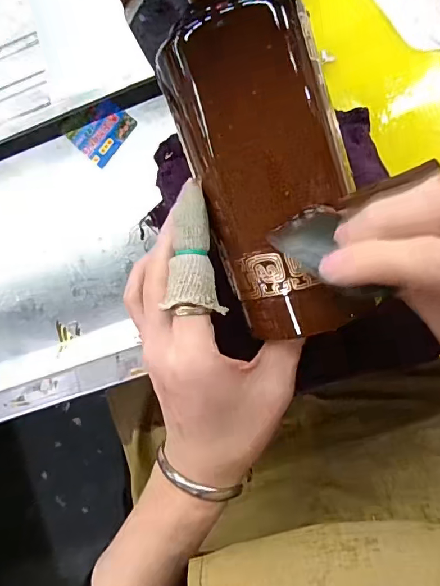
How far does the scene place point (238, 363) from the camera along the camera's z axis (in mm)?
241

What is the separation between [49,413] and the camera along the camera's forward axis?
1.077 metres

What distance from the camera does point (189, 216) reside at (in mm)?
227

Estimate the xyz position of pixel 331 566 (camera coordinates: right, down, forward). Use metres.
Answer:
(0.048, 0.117, 0.195)

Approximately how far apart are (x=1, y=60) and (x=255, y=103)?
255 mm

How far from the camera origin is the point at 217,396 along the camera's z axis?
0.228m

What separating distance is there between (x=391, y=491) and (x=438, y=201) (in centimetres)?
25.5

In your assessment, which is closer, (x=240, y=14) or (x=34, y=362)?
(x=240, y=14)

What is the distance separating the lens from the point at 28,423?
3.486 feet

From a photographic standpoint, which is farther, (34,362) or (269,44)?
(34,362)

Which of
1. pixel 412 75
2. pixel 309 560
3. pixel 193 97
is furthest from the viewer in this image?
pixel 412 75

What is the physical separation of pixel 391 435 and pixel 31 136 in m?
0.383

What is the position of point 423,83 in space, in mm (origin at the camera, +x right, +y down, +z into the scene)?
(141, -146, 310)

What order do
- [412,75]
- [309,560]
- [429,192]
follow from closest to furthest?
[429,192]
[309,560]
[412,75]

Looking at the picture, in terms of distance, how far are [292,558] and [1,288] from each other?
28.7 cm

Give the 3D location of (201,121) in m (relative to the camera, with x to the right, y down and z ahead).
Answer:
(-0.009, -0.088, 0.228)

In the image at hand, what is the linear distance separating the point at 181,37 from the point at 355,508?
0.325 meters

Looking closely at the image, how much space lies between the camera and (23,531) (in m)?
1.152

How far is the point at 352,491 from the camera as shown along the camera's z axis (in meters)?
0.340

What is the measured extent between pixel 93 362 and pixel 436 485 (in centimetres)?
27.3

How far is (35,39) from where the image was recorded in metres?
0.355

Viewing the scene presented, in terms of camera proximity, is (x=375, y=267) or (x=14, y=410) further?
(x=14, y=410)

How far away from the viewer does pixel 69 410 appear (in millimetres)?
1110
